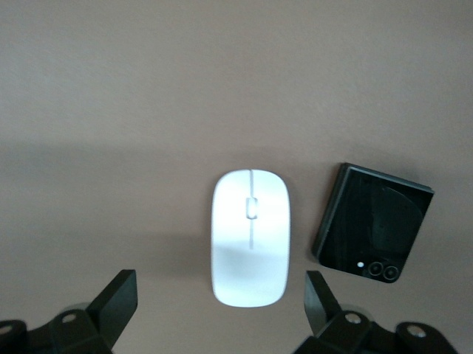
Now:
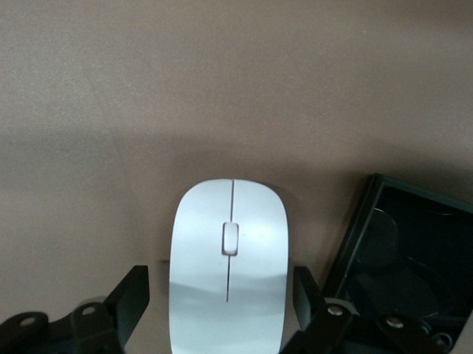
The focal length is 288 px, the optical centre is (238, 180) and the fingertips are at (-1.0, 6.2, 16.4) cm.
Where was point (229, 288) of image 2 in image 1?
[252, 240]
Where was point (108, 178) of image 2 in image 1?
[155, 172]
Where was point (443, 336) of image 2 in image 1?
[392, 268]
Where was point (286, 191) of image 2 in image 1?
[286, 177]
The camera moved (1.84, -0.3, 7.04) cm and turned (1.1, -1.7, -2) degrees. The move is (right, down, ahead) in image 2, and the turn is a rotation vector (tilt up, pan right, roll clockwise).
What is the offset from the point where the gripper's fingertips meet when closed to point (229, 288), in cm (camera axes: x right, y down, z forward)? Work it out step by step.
In image 1: (252, 240)
Lens distortion: small
Corrected for the turn = (252, 240) rotated by (-1.1, 1.7, 2) degrees = (258, 247)
Parallax in y = 247 - 288 = -41 px
Pixels from centre = 247 - 180 = 67 px
Depth = (focal length · move down - pixels from centre · move ahead) / parallax = (288 · (-0.3) - 67 · 7.04) / (-41) = (-86.4 - 471.68) / (-41) = -558.08 / (-41) = 13.6 cm
Right of the camera = (x - centre x) · depth / focal length = (229 - 238) · 13.6 / 288 = -0.4 cm
Down from the camera = (y - centre y) · depth / focal length = (288 - 180) · 13.6 / 288 = 5.1 cm
From the fingertips = (right, down, depth) - fingertips = (-0.4, 5.1, 13.6) - (-1.0, 6.2, 16.4) = (0.6, -1.1, -2.8) cm
Between the fingers? maybe
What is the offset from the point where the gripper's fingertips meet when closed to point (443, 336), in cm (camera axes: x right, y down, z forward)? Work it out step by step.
In image 1: (392, 268)
Lens distortion: small
Corrected for the turn = (392, 268) rotated by (-1.1, 1.7, 2) degrees = (401, 281)
Parallax in y = 281 - 336 = -55 px
Pixels from centre = 281 - 180 = 101 px
Depth = (focal length · move down - pixels from centre · move ahead) / parallax = (288 · (-0.3) - 101 · 7.04) / (-55) = (-86.4 - 711.04) / (-55) = -797.44 / (-55) = 14.5 cm
Right of the camera ≈ 10.4 cm
Down from the camera ≈ 8.0 cm
From the fingertips = (right, down, depth) - fingertips = (10.4, 8.0, 14.5) - (-1.0, 6.2, 16.4) = (11.4, 1.8, -1.9) cm
Between the fingers? no
